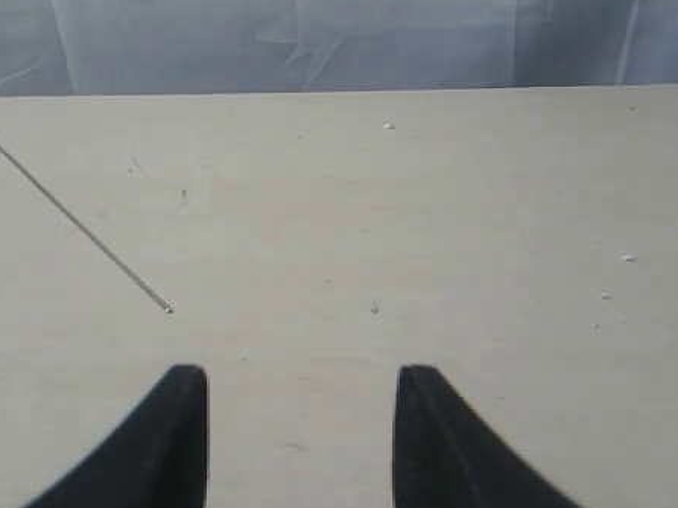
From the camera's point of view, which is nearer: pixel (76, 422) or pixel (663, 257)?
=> Pixel (76, 422).
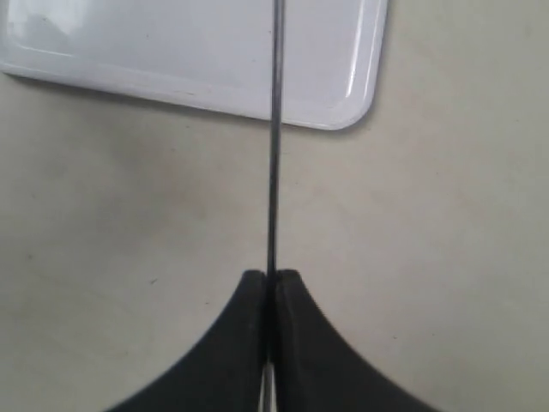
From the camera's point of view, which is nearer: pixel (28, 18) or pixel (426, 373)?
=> Pixel (28, 18).
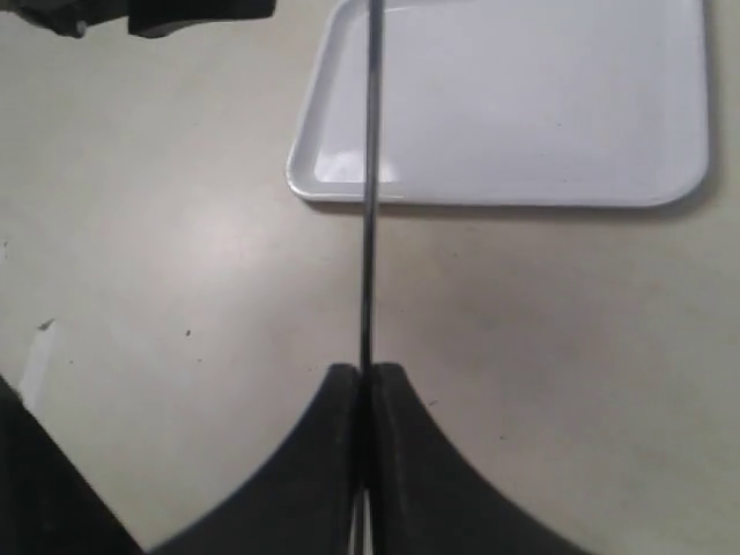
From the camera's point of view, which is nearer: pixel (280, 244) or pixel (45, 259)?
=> Pixel (280, 244).
